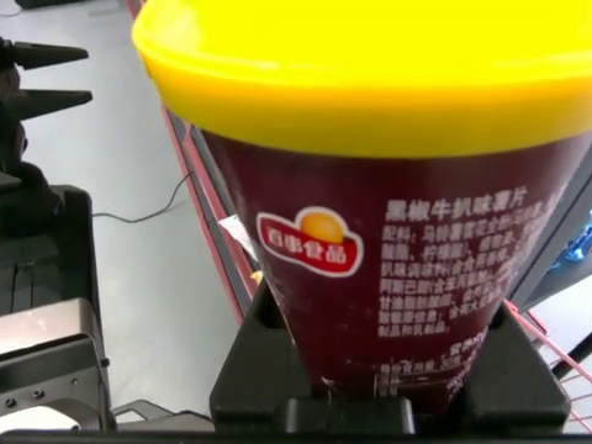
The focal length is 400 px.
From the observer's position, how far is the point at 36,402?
1.479ft

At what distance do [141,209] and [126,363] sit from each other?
60.2 centimetres

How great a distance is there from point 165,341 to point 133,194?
26.32 inches

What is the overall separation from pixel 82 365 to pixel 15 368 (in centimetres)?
6.0

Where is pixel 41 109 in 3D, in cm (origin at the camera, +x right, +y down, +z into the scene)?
(-25.4, -11.4, 43.1)

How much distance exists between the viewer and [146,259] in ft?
4.708

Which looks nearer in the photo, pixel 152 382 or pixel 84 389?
pixel 84 389

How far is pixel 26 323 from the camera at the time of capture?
48.0 centimetres

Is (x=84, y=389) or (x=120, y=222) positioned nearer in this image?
(x=84, y=389)

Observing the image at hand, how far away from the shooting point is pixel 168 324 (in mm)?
1267

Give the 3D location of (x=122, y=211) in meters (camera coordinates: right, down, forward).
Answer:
(-0.650, -0.040, 1.602)

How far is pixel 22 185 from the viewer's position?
516 mm

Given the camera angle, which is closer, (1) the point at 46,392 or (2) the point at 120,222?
(1) the point at 46,392

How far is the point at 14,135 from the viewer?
0.472 metres

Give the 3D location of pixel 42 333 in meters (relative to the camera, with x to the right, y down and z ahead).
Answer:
(-0.277, 0.123, 0.473)

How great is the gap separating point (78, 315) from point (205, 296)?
83.5 centimetres

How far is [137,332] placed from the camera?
126.6 cm

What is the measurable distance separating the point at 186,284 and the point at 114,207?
19.77 inches

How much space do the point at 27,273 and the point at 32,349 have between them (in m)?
0.105

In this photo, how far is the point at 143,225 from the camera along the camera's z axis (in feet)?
5.045

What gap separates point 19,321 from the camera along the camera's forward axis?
1.582 feet
